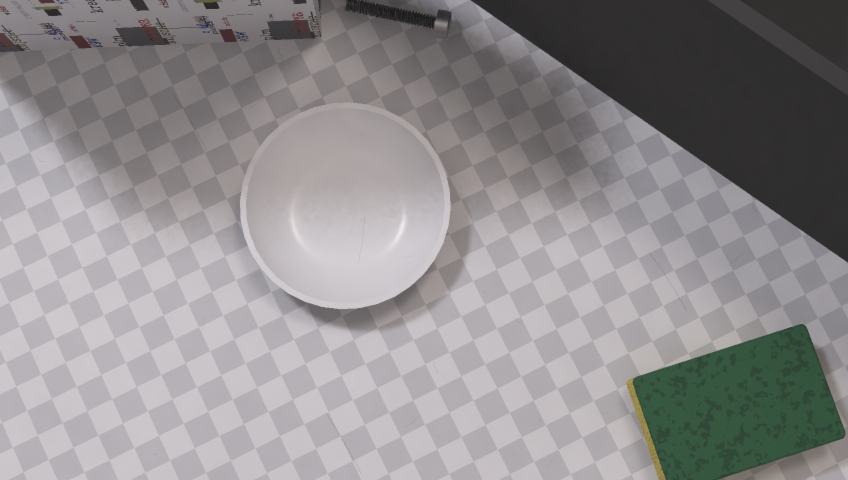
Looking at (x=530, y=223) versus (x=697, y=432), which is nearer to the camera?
(x=697, y=432)

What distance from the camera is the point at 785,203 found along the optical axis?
63.1 centimetres

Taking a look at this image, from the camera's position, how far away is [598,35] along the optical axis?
1.960 feet

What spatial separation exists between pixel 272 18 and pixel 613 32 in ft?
0.569

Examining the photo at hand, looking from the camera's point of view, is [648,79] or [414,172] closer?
[648,79]

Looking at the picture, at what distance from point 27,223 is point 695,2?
0.359m

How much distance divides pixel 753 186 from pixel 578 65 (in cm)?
10.9

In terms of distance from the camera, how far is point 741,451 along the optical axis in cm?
60.6

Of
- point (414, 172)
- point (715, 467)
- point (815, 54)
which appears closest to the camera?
point (815, 54)

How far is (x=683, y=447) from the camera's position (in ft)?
1.990

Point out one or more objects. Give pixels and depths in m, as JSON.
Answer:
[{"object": "bolt", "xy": [404, 16], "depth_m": 0.658}]

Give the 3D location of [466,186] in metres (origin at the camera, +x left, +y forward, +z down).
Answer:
(-0.022, 0.653, -0.028)

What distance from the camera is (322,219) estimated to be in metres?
0.646

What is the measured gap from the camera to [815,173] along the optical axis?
0.573m

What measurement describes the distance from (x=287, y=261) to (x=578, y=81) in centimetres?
18.1

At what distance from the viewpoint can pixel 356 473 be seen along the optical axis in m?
0.629

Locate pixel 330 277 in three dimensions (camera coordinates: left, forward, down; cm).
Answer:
(4.8, 63.8, 1.9)

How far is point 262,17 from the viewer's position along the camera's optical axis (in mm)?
631
